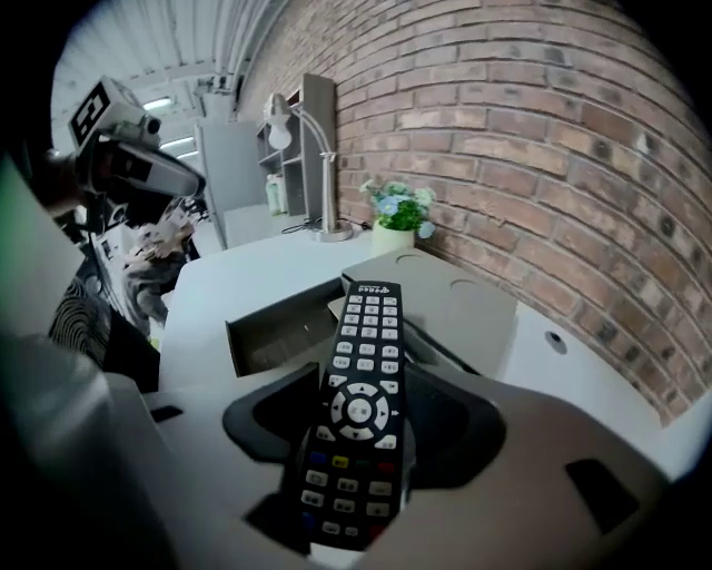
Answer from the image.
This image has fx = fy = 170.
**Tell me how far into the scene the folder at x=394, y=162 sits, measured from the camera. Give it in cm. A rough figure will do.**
The camera can't see the folder from here.

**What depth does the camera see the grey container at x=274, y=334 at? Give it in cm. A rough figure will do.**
roughly 21 cm

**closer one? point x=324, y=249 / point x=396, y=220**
point x=396, y=220

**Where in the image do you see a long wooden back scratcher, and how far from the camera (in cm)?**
I can't spot any long wooden back scratcher.

